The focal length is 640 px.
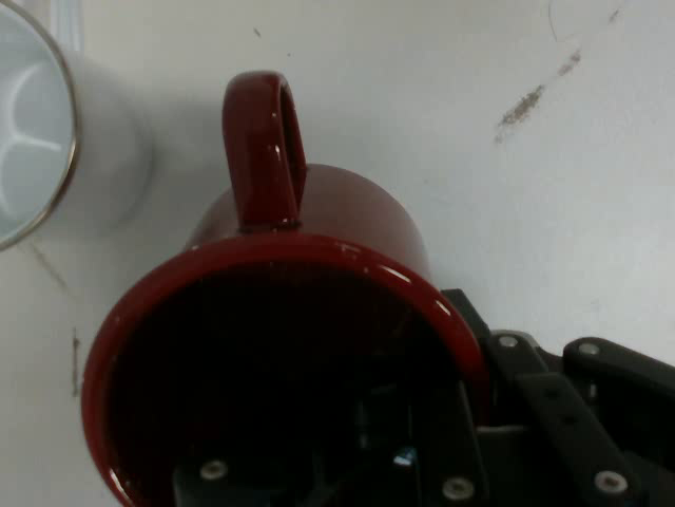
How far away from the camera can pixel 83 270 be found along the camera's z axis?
280 millimetres

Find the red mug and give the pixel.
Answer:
(316, 222)

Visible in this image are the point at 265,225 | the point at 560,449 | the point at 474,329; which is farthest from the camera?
the point at 474,329

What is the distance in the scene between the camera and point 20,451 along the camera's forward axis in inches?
11.30

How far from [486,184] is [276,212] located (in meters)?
0.152

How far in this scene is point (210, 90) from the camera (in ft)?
0.888

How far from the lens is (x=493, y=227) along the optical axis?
269 millimetres

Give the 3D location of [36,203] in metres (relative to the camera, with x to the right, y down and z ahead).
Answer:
(-0.131, -0.021, 0.279)

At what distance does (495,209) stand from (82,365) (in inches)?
7.53

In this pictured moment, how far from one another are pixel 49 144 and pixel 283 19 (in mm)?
116

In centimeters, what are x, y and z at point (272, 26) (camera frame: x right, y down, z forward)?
(-2.7, -9.4, 26.7)

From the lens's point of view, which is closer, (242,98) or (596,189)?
(242,98)

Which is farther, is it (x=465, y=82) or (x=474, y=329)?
(x=465, y=82)

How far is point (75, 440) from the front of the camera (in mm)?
285

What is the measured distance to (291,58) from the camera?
0.879ft

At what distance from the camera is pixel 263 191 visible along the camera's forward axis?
0.138m

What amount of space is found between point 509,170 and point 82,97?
166mm

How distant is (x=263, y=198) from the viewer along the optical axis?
0.138 metres
